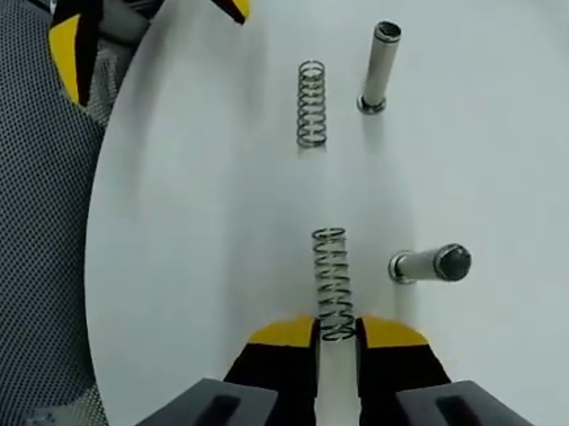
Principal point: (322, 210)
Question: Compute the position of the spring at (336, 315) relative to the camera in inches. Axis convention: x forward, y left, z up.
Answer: (4.8, -0.2, -2.1)

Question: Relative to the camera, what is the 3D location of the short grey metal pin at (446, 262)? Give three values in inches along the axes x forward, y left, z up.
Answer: (3.0, -1.4, -0.7)

